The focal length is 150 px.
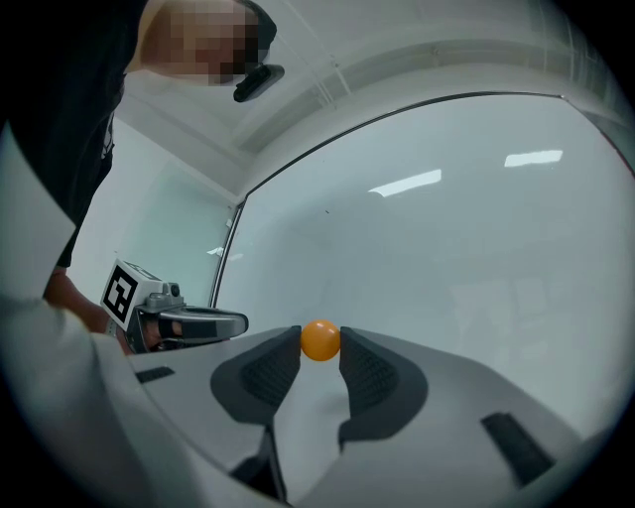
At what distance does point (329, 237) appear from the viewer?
0.24 meters

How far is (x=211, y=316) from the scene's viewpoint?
0.14 meters

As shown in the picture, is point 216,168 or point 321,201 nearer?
point 321,201

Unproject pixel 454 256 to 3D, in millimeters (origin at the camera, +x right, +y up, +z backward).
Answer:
(152, -3, -134)

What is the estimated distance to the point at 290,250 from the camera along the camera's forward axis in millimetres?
292

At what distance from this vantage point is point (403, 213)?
186mm

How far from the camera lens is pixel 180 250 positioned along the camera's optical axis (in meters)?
1.11

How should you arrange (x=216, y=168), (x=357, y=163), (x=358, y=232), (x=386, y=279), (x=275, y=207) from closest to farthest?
(x=386, y=279)
(x=358, y=232)
(x=357, y=163)
(x=275, y=207)
(x=216, y=168)

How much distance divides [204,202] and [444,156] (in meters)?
1.84

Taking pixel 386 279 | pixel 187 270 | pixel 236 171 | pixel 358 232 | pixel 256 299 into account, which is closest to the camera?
pixel 386 279

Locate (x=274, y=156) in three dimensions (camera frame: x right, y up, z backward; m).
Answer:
(-0.521, 1.125, -1.518)

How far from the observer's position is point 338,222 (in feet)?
0.81

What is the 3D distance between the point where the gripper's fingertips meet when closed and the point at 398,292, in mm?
113

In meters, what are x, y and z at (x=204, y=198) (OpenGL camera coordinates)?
(-1.208, 0.576, -1.305)

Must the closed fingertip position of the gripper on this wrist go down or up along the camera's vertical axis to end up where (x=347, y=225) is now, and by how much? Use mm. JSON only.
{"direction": "up", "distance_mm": 97}

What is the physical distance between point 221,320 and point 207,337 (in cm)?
2.6

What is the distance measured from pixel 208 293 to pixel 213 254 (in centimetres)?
40.4

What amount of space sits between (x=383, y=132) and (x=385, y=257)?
0.28m

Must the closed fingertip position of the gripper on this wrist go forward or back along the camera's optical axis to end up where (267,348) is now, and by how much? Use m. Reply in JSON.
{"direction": "back", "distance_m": 0.038}

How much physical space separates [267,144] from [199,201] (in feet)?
4.52

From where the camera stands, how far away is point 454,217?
14.4 centimetres

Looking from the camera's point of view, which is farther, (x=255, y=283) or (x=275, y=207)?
(x=275, y=207)

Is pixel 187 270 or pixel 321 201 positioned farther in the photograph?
pixel 187 270

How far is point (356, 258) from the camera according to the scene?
0.20 meters

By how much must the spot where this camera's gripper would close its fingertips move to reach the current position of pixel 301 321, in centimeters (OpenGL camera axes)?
(-2.2, -5.5, -11.6)

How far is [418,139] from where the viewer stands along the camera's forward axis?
0.20 meters

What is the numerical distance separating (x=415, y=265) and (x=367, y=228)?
84mm
